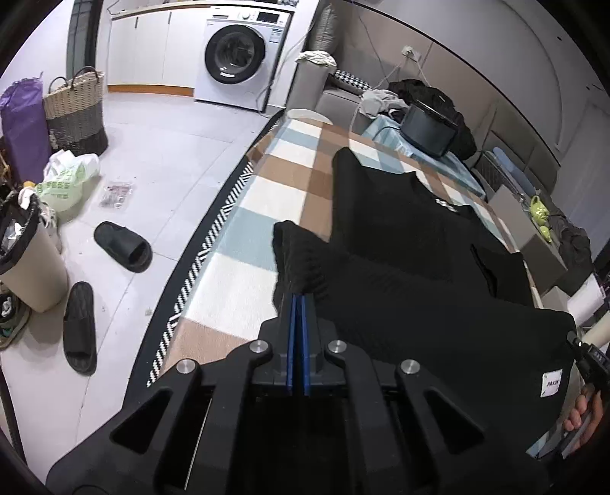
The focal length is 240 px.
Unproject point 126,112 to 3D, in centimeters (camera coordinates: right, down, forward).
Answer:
(-153.6, -114.5, 145.3)

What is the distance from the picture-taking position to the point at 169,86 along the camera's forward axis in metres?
1.787

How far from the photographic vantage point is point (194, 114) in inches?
64.05

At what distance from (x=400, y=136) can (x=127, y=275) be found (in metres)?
1.377

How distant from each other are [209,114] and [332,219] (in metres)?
1.895

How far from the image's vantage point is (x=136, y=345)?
0.532 metres

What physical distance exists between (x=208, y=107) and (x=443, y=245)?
2166 mm

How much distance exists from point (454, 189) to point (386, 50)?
7.842 ft

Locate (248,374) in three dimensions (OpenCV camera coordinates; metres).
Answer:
(-0.015, 0.042, 0.063)

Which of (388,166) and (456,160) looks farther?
(456,160)

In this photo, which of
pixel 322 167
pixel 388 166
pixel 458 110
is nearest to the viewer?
pixel 322 167

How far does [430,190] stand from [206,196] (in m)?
0.927

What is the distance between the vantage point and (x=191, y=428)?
46 mm

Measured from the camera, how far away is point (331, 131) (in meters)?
0.529

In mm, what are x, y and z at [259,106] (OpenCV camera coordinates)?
(-346, -1235, 1891)

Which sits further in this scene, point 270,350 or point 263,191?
point 263,191

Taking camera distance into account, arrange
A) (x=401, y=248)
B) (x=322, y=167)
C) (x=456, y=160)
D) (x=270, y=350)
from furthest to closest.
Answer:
1. (x=456, y=160)
2. (x=322, y=167)
3. (x=401, y=248)
4. (x=270, y=350)

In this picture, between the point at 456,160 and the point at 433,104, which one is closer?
the point at 456,160

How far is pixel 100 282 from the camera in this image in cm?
60.2

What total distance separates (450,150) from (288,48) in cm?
160.4

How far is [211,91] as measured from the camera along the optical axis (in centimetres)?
178.5

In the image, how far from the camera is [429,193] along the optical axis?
43.4cm

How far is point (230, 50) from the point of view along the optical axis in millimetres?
1494
